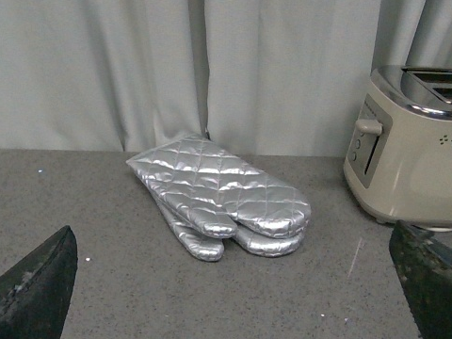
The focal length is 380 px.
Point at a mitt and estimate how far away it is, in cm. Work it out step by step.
Pixel: (218, 193)
Edges: (131, 157), (294, 251)
Apparent span = √((294 - 131)² + (251 - 157)²) = 188 px
Actual span ≈ 28.3 cm
Distance = focal length × actual span / apparent span = 380 × 28.3 / 188 = 57.2 cm
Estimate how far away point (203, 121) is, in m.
0.660
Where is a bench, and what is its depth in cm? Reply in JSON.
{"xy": [174, 310], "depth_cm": 40.7}
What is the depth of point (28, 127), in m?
0.666
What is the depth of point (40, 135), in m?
0.674
